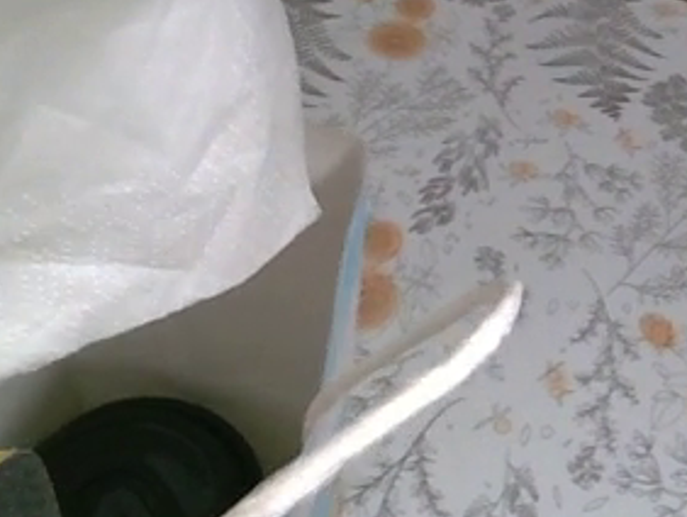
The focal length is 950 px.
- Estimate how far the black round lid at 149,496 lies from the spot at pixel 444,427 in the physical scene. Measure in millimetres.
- Straight line: 187 mm.
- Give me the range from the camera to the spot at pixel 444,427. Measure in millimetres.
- 477 mm or so.
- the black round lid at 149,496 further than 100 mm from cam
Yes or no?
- yes
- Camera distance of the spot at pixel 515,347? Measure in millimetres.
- Approximately 505 mm.
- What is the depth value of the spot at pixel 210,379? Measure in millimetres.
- About 345 mm from the camera.
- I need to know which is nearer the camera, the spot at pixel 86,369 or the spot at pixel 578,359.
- Looks like the spot at pixel 86,369.
